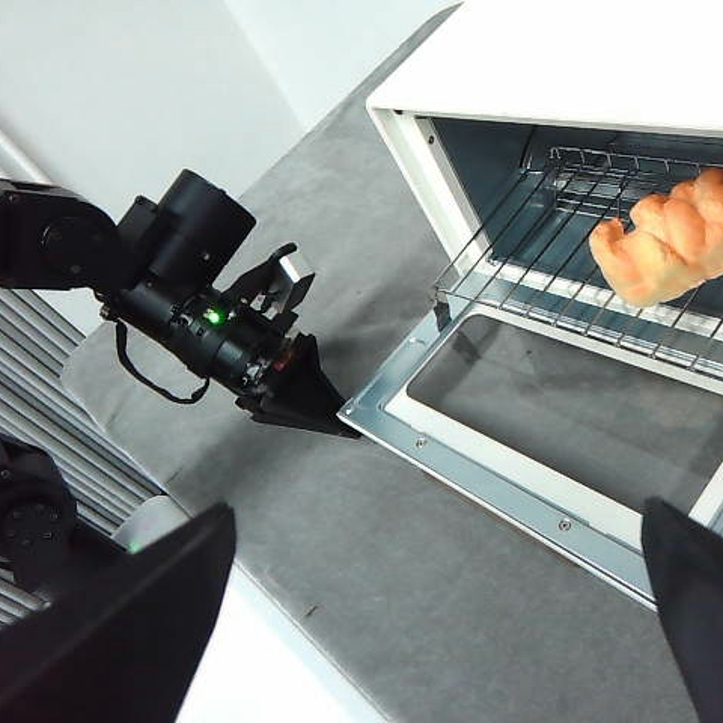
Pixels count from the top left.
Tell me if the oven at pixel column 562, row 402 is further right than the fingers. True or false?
true
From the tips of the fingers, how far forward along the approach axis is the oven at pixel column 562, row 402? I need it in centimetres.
33.9 cm
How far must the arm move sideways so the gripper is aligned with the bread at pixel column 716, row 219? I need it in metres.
right by 0.150 m
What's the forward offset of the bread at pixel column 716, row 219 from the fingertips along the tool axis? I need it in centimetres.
26.4 cm
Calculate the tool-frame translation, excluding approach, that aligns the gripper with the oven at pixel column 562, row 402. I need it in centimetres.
right by 9.1 cm, down by 13.4 cm
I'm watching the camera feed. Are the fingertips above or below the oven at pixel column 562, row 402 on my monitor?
below
